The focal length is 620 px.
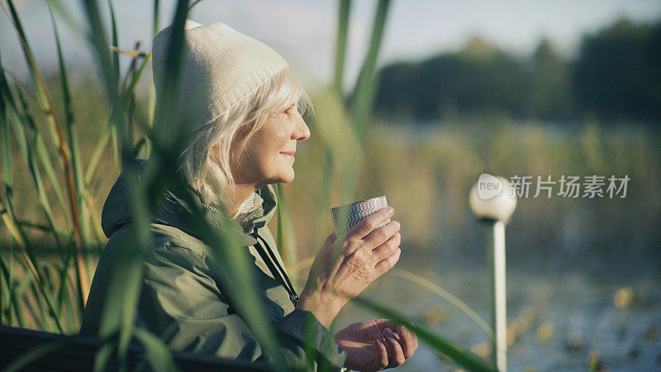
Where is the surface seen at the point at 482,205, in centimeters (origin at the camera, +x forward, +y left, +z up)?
(226, -55, -7)

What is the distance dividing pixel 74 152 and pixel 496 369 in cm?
81

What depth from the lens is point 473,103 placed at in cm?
3222

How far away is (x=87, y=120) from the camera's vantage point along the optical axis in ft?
17.1

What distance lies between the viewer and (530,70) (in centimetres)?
3016

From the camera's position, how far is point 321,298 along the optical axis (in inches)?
39.2

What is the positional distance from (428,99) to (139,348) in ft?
108

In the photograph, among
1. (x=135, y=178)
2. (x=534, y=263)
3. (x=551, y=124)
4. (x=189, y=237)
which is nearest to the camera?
(x=135, y=178)

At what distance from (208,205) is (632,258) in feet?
23.1

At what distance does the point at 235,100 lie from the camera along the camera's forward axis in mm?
1192

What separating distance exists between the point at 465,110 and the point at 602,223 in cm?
2547

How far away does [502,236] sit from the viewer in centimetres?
230

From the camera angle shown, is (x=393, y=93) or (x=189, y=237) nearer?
(x=189, y=237)

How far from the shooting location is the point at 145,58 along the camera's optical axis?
45.1 inches

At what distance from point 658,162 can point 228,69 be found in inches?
276

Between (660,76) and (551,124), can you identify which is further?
(551,124)

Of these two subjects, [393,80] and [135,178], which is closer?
[135,178]

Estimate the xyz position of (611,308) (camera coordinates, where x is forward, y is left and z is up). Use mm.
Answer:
(5508, -2497, -1092)

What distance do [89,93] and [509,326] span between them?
4.03 metres

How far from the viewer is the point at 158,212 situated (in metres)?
1.07

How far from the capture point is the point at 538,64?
29766 mm

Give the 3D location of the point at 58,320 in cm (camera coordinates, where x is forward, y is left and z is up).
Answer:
(110, 49, -24)

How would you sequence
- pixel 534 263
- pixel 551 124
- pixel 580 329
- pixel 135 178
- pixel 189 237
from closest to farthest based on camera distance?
1. pixel 135 178
2. pixel 189 237
3. pixel 580 329
4. pixel 534 263
5. pixel 551 124
